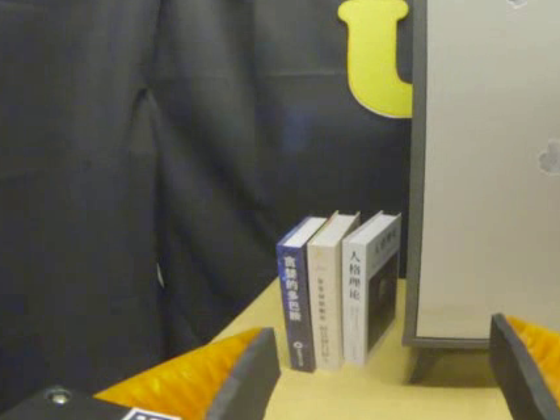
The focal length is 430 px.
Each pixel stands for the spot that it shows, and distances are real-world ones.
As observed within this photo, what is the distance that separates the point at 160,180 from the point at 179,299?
0.429 m

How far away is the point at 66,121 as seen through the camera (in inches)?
33.61

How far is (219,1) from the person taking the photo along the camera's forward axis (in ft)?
3.254

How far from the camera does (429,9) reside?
0.410m

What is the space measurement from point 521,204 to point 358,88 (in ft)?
1.911

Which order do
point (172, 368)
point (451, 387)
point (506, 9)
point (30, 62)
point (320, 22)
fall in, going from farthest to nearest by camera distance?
1. point (320, 22)
2. point (30, 62)
3. point (451, 387)
4. point (506, 9)
5. point (172, 368)

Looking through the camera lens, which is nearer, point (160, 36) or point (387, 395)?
point (387, 395)

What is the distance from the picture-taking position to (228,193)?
1166 mm

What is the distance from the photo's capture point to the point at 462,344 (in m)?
0.563

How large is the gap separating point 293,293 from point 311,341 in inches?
4.66

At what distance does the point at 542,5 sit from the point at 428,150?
245 mm

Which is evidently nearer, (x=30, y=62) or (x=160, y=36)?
(x=30, y=62)

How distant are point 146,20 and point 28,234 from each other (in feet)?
2.291

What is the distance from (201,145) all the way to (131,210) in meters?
0.279

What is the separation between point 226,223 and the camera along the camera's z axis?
1.186m

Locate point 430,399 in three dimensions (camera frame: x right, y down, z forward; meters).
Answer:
(0.218, 0.371, 0.601)

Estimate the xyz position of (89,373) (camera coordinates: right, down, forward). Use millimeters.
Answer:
(-508, 499, 932)

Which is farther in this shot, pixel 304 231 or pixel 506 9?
pixel 304 231

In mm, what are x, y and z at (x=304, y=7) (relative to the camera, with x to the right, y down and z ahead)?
(44, -567, 931)

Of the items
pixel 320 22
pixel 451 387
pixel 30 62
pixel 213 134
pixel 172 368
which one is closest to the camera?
pixel 172 368

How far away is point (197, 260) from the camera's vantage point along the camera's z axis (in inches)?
48.90

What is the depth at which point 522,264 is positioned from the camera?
48.1 centimetres

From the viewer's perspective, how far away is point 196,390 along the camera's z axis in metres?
0.123
